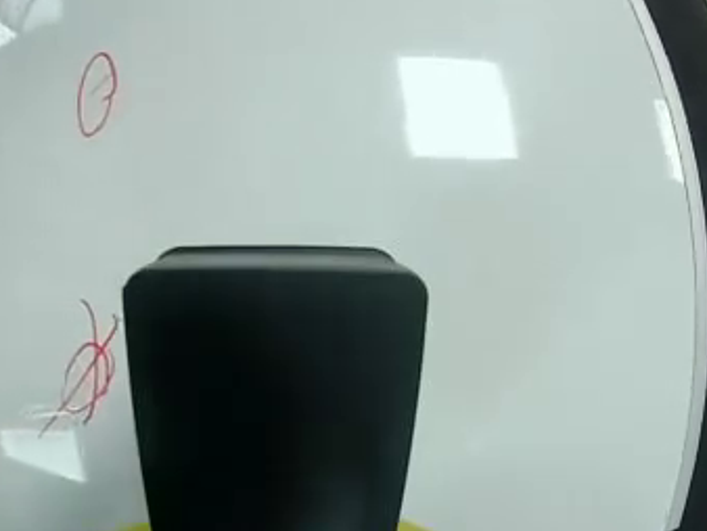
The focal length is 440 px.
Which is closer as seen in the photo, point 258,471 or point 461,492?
point 258,471

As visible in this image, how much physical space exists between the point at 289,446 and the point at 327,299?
0.03 metres

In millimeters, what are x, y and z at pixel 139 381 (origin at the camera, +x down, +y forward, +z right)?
(19, 65, -35)

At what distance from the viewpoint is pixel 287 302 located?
68mm

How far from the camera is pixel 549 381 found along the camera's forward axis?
0.20 m

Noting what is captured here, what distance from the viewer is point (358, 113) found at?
19.9 centimetres

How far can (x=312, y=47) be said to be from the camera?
0.20 m

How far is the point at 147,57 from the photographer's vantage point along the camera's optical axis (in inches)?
7.50

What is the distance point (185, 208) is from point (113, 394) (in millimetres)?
96

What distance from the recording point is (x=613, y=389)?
209 mm

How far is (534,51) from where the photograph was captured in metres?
0.21

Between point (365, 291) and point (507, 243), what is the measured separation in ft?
0.50

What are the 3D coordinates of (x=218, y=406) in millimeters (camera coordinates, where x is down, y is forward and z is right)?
(23, 68, -22)

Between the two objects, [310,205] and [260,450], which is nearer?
[260,450]

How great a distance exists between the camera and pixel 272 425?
7.0cm

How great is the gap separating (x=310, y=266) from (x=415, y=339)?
0.02 m

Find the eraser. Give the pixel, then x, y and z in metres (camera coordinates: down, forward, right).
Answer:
(277,460), at (0.034, 0.070, -0.013)
